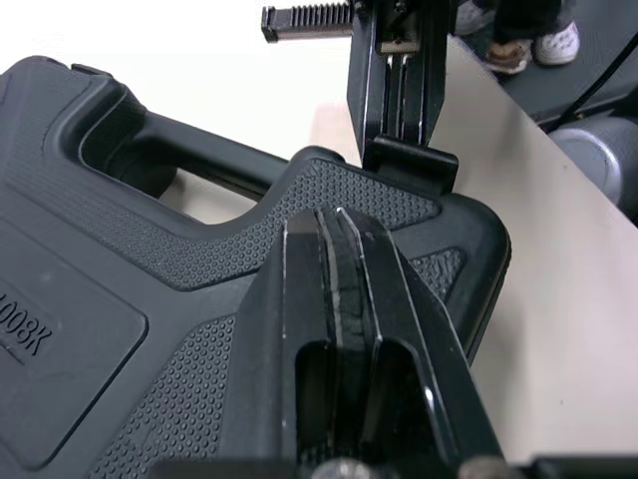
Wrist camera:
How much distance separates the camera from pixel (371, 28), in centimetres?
14.1 cm.
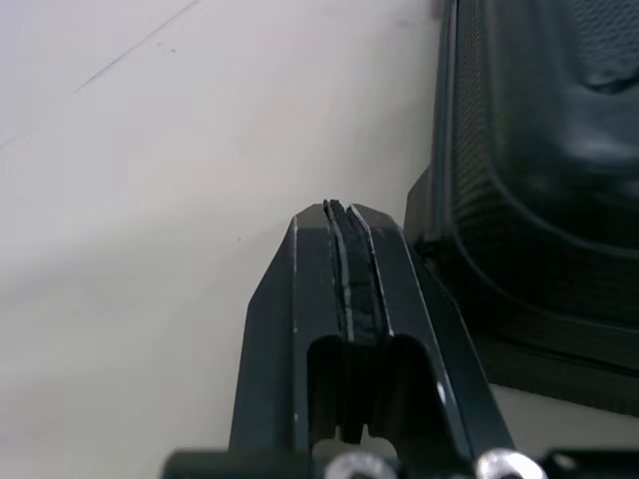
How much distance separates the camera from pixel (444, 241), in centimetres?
6.6 cm.
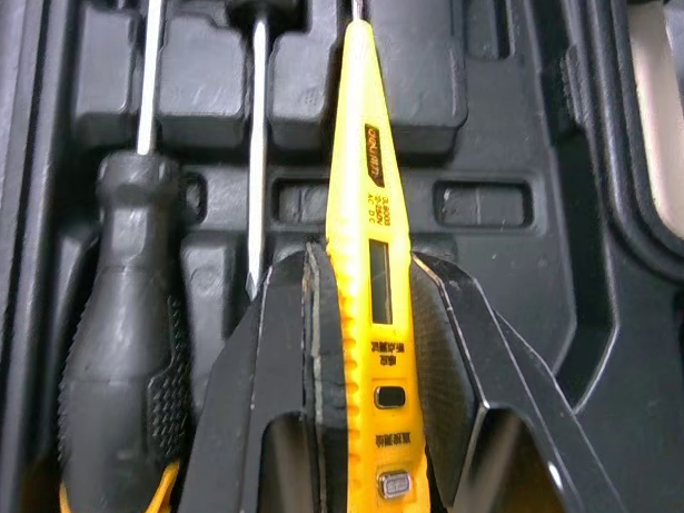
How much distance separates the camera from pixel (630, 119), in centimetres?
10.8 cm.
